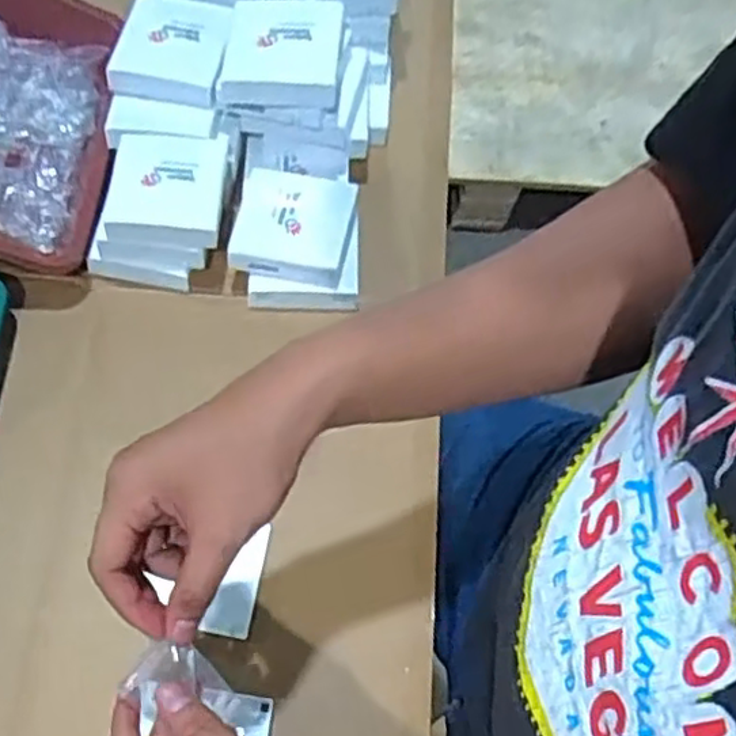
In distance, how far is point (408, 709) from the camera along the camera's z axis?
20.33 inches

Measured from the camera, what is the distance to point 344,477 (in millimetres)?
591

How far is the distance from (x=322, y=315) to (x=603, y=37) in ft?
4.93

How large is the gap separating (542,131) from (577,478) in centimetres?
150.5

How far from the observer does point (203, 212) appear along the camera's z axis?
2.110 feet

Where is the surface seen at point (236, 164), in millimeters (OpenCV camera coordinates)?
(-112, -159, 708)

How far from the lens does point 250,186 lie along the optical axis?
2.238 feet

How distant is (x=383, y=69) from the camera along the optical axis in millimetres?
785

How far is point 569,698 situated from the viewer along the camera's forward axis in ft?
1.02

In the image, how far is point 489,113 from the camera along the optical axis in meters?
1.77

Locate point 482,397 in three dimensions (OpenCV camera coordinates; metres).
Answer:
(0.057, 0.019, 0.451)

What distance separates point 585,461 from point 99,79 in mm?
576

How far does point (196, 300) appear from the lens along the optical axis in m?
0.68

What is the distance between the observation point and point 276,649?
20.59 inches

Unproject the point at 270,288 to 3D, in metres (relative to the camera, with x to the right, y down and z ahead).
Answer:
(-0.080, -0.058, 0.665)

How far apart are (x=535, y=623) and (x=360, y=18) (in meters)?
0.57

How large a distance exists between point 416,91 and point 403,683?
1.797ft

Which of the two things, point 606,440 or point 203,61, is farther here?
point 203,61

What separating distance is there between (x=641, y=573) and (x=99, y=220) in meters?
0.49
